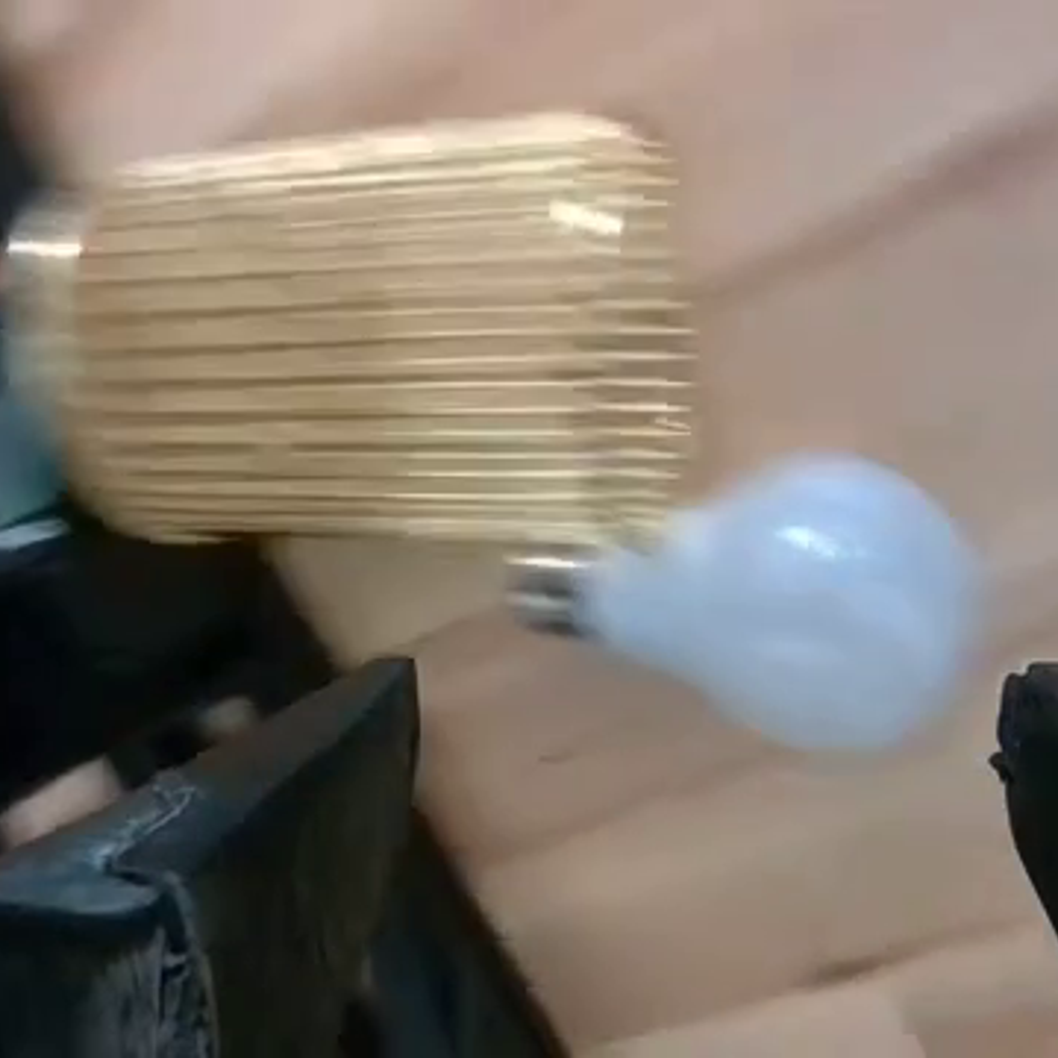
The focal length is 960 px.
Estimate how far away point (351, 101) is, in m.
0.220
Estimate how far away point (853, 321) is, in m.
0.206
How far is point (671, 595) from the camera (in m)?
0.212
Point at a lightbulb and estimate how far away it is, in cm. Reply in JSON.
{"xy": [797, 601], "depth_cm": 20.6}
